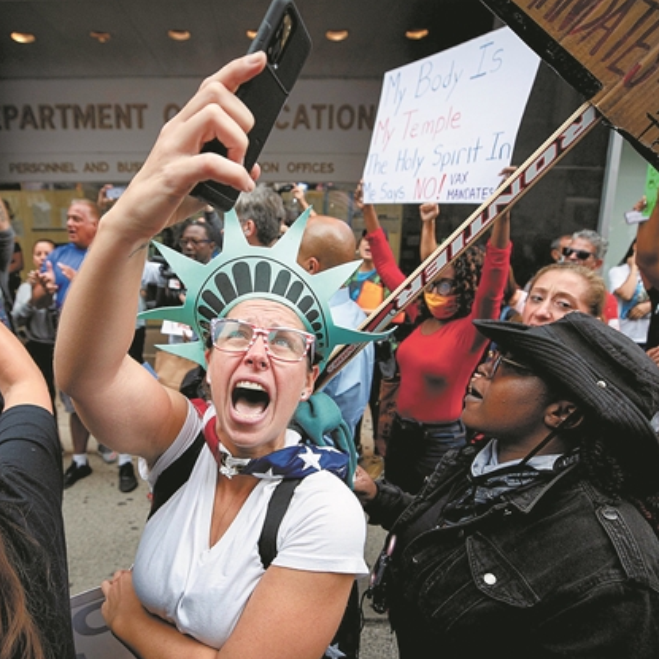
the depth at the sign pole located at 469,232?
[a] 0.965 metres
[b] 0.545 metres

[a] 0.965 metres

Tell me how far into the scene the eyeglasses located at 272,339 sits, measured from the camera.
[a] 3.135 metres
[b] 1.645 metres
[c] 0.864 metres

[c] 0.864 metres

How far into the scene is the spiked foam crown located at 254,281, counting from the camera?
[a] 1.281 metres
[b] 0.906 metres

[b] 0.906 metres

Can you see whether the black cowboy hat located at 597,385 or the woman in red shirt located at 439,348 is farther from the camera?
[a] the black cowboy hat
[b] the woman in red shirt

[b] the woman in red shirt

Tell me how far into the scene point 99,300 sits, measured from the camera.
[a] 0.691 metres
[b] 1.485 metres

[a] 0.691 metres

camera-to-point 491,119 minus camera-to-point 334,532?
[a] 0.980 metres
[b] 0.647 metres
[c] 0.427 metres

[b] 0.647 metres

